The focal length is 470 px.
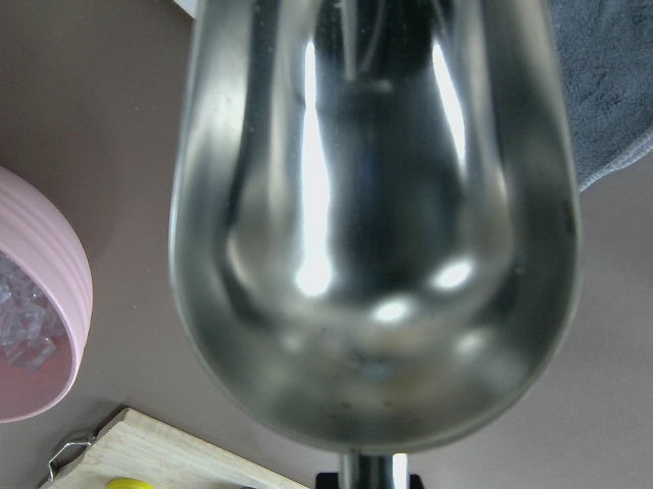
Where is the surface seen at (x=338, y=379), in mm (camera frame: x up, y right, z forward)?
(-36, 3, 125)

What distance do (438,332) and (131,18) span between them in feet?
0.787

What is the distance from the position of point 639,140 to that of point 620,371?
236 mm

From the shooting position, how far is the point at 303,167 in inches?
5.91

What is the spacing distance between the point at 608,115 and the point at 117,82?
29.1 cm

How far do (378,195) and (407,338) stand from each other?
0.046 m

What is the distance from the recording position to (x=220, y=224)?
14.3cm

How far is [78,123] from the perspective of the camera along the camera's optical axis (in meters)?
0.296

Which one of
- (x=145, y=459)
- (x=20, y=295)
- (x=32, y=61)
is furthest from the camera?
(x=145, y=459)

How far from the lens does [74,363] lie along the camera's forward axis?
288 millimetres

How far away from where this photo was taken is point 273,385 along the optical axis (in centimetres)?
12.4

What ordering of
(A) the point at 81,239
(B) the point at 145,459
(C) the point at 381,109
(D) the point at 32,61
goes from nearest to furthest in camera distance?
1. (C) the point at 381,109
2. (D) the point at 32,61
3. (A) the point at 81,239
4. (B) the point at 145,459

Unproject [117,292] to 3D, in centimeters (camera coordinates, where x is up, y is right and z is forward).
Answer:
(-4.0, -16.9, 38.0)

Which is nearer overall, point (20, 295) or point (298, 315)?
point (298, 315)

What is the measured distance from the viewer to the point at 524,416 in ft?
1.511

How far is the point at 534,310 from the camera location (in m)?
0.171

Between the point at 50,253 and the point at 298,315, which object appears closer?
the point at 298,315

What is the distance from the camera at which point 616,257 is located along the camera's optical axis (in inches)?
13.58

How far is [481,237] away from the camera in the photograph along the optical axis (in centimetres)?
14.9

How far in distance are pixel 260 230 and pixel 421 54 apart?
0.264 ft

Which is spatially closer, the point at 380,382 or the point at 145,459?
the point at 380,382

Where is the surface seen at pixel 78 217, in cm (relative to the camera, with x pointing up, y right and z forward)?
(1.8, -17.9, 33.7)

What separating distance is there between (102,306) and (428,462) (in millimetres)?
370
